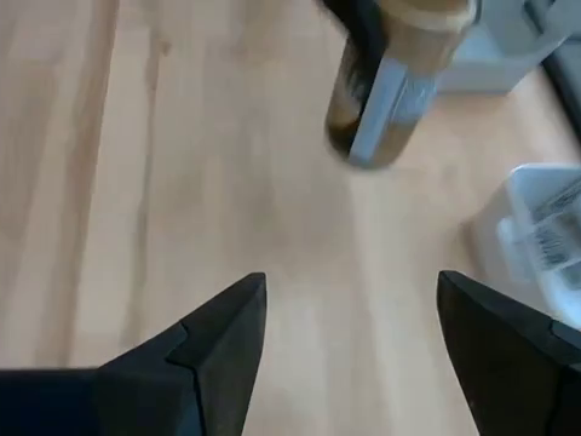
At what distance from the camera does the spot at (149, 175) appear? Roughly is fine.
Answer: 36 centimeters
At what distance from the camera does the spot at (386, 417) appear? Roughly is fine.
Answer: 30 centimeters
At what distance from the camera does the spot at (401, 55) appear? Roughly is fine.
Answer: 18 centimeters
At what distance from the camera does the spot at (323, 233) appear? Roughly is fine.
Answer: 36 centimeters
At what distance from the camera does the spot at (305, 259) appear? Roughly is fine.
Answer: 35 centimeters
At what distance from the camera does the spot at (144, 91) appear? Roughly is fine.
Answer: 40 centimeters
